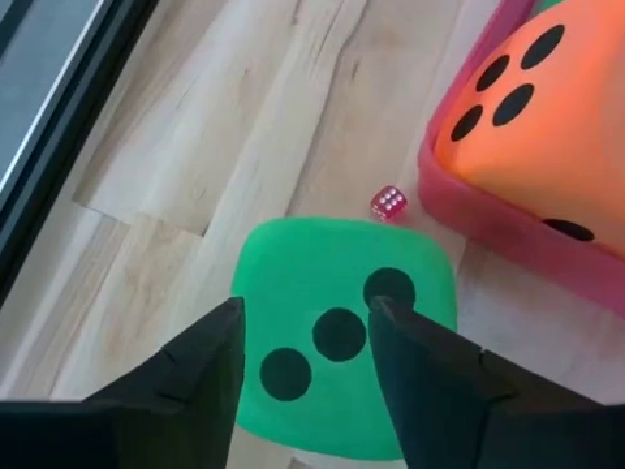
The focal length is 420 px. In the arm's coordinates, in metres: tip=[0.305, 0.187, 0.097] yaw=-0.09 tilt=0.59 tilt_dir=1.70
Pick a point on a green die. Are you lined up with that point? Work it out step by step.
Green die: at (318, 262)
Spot straight below the gripper: (316, 316)
Offset right in the image ≈ 0.000 m
Offset up in the image ≈ 0.018 m
Image right, in the arm's axes = (cos(yaw), sin(yaw)) = (cos(-0.09), sin(-0.09)) = (0.996, -0.090)
Image up, in the arm's axes = (-sin(yaw), cos(yaw)) = (0.090, 0.996)
Move = offset right × image right + offset up × image up = 0.000 × (0.996, -0.090) + 0.018 × (0.090, 0.996) = (0.002, 0.018) m
New position = tip + move = (0.305, 0.187) + (0.002, 0.018) = (0.307, 0.205) m
Length of the move = √(0.002² + 0.018²) = 0.018 m
Lined up (within 0.02 m)? 0.018 < 0.02, so yes
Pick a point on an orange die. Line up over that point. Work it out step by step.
Orange die: at (561, 137)
Spot straight below the gripper: (316, 316)
Offset right in the image ≈ 0.078 m
Offset up in the image ≈ 0.053 m
Image right, in the arm's axes = (cos(yaw), sin(yaw)) = (cos(-0.09), sin(-0.09)) = (0.996, -0.090)
Image up, in the arm's axes = (-sin(yaw), cos(yaw)) = (0.090, 0.996)
Move = offset right × image right + offset up × image up = 0.078 × (0.996, -0.090) + 0.053 × (0.090, 0.996) = (0.082, 0.046) m
New position = tip + move = (0.305, 0.187) + (0.082, 0.046) = (0.387, 0.233) m
Length of the move = √(0.082² + 0.046²) = 0.094 m
Lined up before the move (within 0.02 m)? 0.094 ≥ 0.02, so no
